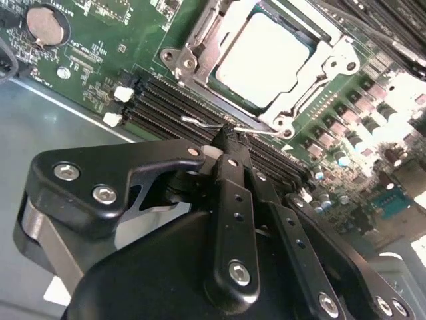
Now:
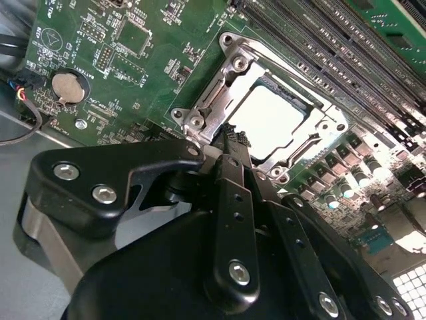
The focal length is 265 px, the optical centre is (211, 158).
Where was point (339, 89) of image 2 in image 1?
[349, 17]
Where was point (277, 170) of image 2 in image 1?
[280, 120]
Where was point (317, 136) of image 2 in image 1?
[324, 78]
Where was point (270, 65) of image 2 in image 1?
out of view
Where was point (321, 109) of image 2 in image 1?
[329, 43]
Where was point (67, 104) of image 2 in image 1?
[45, 46]
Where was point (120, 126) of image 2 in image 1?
[106, 74]
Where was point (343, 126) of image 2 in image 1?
[354, 65]
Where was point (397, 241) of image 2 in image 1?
[415, 199]
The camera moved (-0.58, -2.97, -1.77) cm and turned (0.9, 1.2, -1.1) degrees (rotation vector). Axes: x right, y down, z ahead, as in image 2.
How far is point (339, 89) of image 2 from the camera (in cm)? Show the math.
Same point in image 1: (349, 17)
Lens distortion: small
Without the rotation = (349, 17) rotated by (-0.9, -1.2, 1.1) degrees = (344, 26)
Disparity in y = 26 - 89 = -63 px
Pixels from centre = 26 - 158 = -132 px
Depth = (focal length * move down - pixels from centre * move ahead) / disparity = (265 * (-2.97) - (-132) * (-1.77)) / (-63) = (-787.05 - 233.64) / (-63) = -1020.69 / (-63) = 16.2 cm
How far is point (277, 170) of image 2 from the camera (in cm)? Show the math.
Same point in image 1: (280, 120)
Lens distortion: small
Without the rotation = (280, 120) rotated by (-0.9, -1.2, 1.1) degrees = (275, 126)
Disparity in y = 126 - 170 = -44 px
Pixels from centre = 126 - 158 = -32 px
Depth = (focal length * move down - pixels from centre * move ahead) / disparity = (265 * (-2.97) - (-32) * (-1.77)) / (-44) = (-787.05 - 56.64) / (-44) = -843.69 / (-44) = 19.2 cm
